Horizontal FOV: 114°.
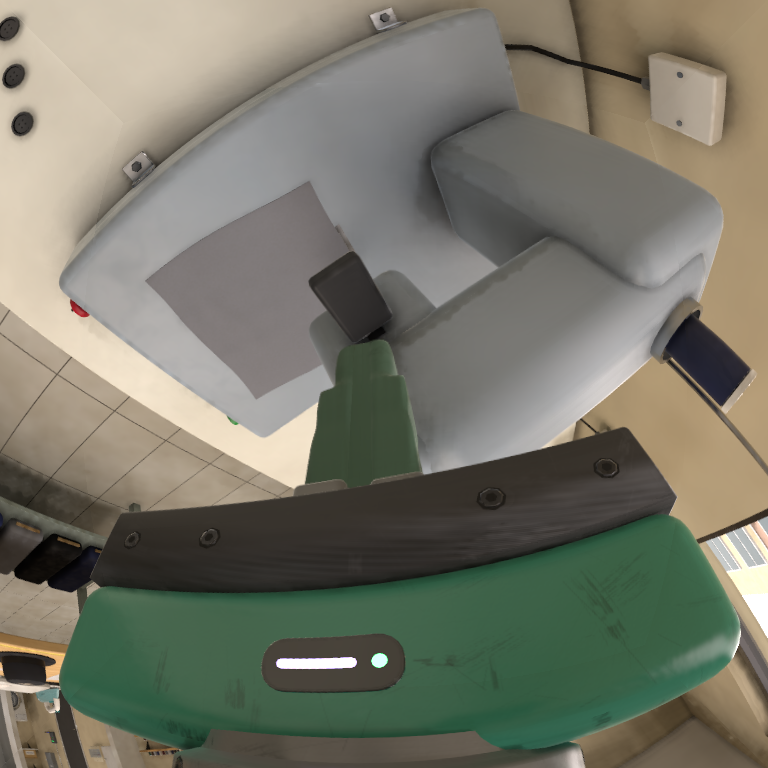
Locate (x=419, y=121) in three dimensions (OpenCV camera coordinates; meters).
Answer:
(0.028, -0.209, 0.258)

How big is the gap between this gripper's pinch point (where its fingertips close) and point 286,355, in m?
0.237

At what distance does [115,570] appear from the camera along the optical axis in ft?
0.188

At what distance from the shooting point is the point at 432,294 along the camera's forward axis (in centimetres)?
40.1

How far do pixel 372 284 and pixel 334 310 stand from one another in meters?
0.023

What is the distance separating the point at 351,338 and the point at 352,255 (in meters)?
0.049

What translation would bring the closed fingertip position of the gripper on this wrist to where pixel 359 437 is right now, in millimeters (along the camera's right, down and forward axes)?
(0, 22, -53)

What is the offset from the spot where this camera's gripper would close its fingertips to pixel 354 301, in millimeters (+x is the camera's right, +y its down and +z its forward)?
(-9, -34, 38)

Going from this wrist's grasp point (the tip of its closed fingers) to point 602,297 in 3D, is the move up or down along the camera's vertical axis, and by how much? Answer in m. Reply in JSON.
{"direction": "up", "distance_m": 0.035}

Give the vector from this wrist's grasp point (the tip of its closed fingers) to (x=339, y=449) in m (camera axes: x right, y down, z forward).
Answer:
(-0.005, 0.024, -0.057)

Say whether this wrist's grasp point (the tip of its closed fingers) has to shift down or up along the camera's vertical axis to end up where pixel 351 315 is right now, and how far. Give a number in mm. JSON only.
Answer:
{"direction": "up", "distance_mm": 28}

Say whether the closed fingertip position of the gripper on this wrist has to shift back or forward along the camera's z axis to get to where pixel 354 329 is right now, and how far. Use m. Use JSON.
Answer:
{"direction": "forward", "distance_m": 0.052}

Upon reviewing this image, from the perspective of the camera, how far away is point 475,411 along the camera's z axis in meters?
0.165

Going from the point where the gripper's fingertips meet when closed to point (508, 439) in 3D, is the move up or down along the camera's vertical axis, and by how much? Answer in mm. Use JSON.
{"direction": "down", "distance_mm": 33}

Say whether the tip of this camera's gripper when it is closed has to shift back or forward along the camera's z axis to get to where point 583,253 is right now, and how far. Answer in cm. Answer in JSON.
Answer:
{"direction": "forward", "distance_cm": 2.9}

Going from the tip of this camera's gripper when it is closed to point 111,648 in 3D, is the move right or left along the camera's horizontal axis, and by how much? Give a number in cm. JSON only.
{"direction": "left", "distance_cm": 3.9}

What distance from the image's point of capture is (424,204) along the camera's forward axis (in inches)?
12.52

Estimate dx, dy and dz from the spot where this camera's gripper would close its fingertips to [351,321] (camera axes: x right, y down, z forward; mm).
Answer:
(-11, -25, 47)

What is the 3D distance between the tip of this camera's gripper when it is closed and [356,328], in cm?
5.7

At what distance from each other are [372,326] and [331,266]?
0.044 metres
